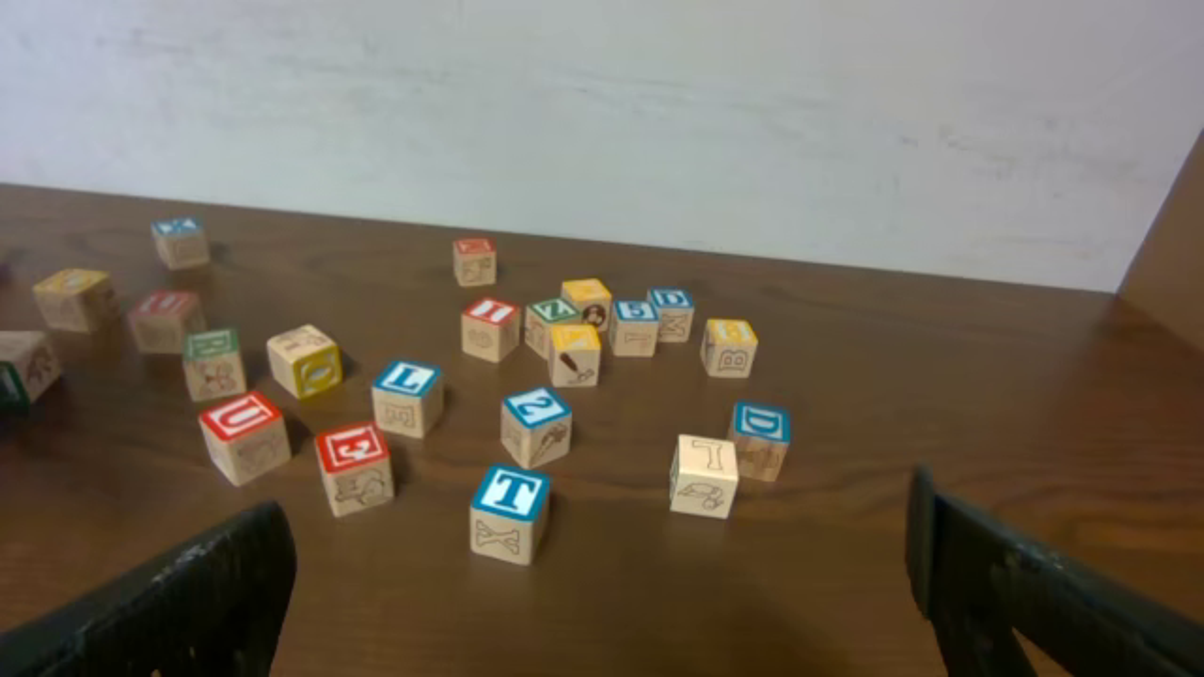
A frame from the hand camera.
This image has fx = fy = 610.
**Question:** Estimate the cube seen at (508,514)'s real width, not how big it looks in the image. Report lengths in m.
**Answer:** Approx. 0.033 m.

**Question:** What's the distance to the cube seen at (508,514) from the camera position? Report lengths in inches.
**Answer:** Approx. 10.7 in.

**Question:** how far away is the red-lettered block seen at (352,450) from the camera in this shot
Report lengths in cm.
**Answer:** Approx. 29.6 cm.

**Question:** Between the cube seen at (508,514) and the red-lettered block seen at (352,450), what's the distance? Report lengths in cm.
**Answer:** Approx. 8.6 cm.

